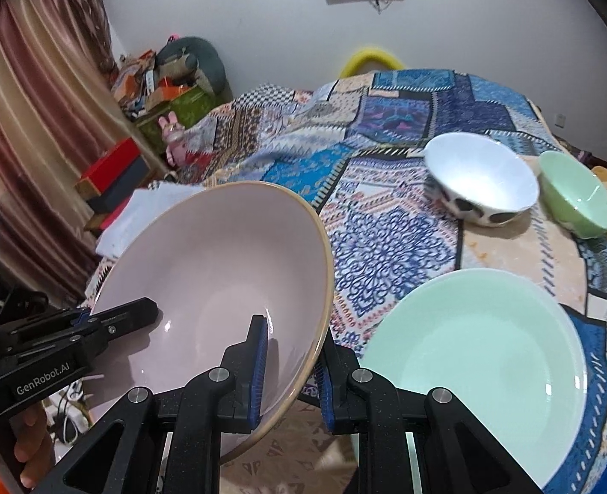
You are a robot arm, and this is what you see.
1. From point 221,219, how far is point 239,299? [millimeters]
49mm
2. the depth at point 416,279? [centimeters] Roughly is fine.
22cm
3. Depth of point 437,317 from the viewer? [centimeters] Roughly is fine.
18cm
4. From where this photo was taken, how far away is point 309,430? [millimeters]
161mm
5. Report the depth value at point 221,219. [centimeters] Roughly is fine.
15cm
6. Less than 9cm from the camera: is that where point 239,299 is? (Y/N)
N
